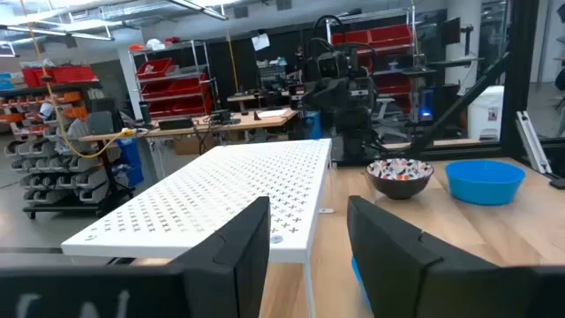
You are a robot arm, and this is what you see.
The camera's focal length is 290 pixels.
My fingers vs the bowl near (404, 181): how far apart, left to right?
A) left: 19.7 cm
B) right: 19.7 cm
Answer:
B) right: 19.7 cm
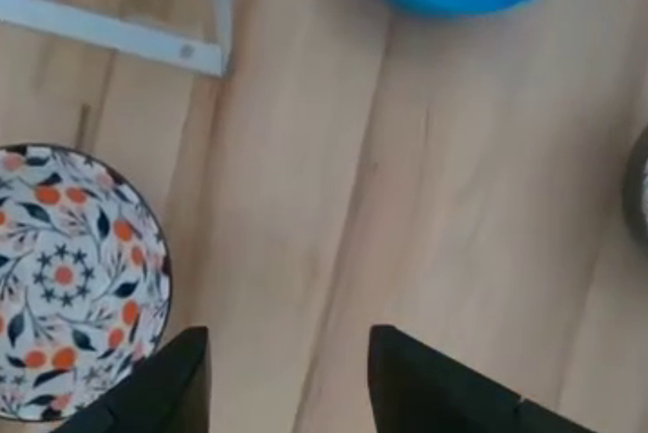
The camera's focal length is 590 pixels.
My fingers vs the white floral-patterned mini bowl near (31, 274): how far apart, left to right?
A) left: 11.7 cm
B) right: 11.7 cm
Answer:
A) left: 11.7 cm
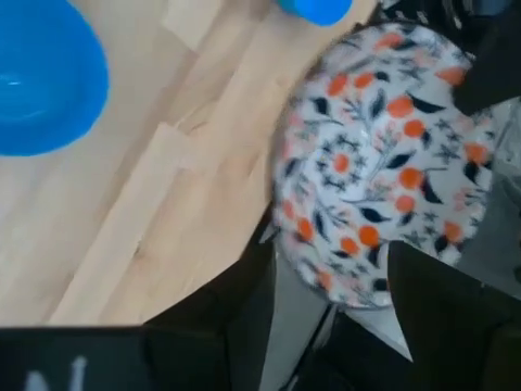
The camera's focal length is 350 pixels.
My fingers vs the white floral-patterned mini bowl near (382, 175): how far apart, left to right?
A) left: 3.4 cm
B) right: 3.4 cm
Answer:
B) right: 3.4 cm
